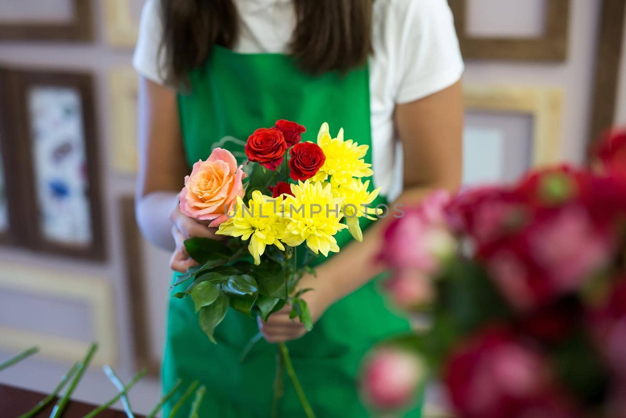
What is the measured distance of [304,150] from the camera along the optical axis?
48cm

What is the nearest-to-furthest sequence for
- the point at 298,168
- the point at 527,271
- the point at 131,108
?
1. the point at 527,271
2. the point at 298,168
3. the point at 131,108

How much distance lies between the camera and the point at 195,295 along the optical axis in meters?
0.50

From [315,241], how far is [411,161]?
45cm

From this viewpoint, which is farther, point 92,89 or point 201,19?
point 92,89

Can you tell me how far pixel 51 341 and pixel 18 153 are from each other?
0.65 metres

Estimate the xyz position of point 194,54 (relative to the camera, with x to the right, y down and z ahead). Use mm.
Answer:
(-195, -254, 899)

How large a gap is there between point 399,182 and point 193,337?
53 cm

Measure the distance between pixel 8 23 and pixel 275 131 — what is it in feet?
4.80

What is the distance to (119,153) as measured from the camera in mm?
1559

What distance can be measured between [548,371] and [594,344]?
0.07 ft

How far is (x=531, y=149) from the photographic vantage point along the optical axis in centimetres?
120

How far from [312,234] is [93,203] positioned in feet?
4.42

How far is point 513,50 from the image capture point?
1132 mm

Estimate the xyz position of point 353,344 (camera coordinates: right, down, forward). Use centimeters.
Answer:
(6, 22, 87)

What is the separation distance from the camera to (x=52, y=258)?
5.82 ft

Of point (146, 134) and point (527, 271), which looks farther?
point (146, 134)

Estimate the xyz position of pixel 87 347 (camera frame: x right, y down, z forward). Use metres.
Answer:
(-0.75, 0.46, 1.81)

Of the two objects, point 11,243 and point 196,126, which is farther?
point 11,243

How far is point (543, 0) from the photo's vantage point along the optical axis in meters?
1.10

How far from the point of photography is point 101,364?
1.83 meters

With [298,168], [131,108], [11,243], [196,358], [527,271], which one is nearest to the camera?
[527,271]

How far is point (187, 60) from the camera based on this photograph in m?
0.90
